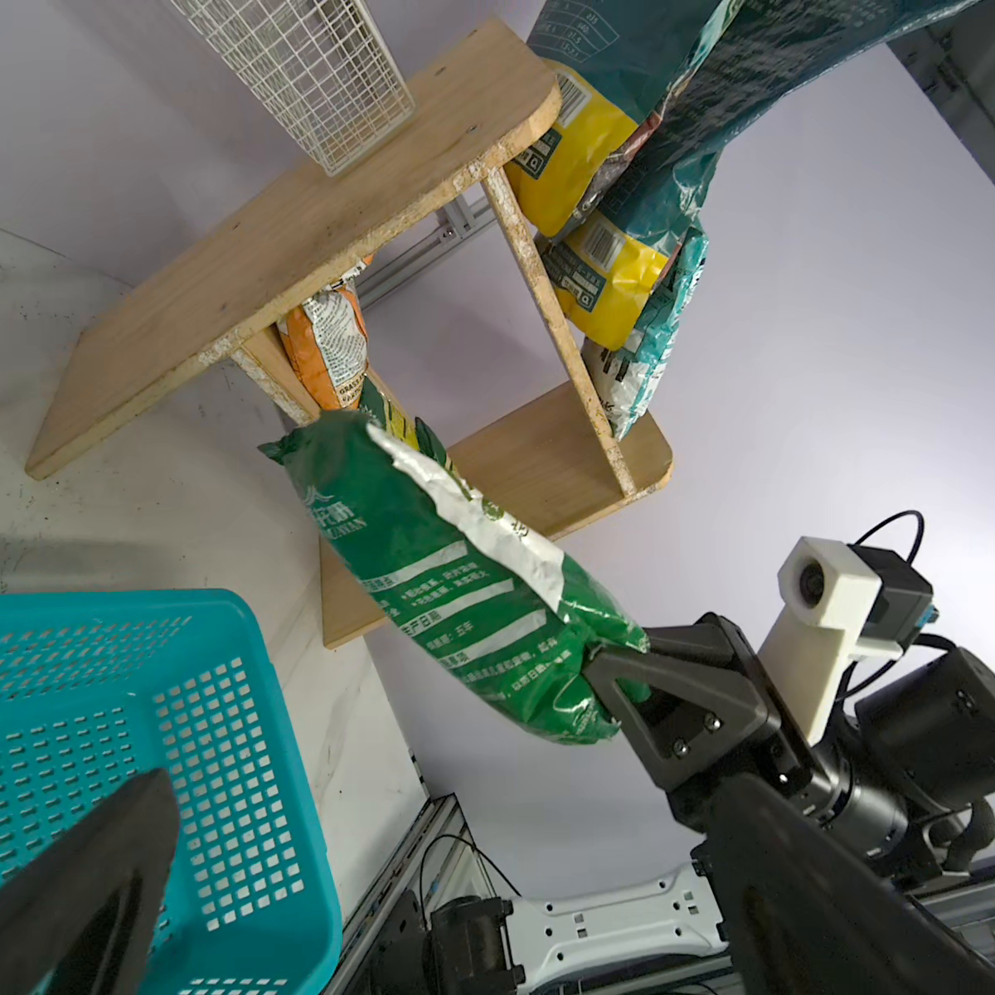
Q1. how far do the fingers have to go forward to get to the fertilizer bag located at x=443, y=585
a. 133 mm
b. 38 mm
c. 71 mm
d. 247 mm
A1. a

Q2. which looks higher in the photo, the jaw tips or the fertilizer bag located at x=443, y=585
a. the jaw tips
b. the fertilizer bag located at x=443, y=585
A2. b

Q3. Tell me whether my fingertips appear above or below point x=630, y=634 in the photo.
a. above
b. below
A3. b

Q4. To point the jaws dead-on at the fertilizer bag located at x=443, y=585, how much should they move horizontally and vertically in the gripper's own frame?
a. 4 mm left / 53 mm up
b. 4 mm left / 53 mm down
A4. b

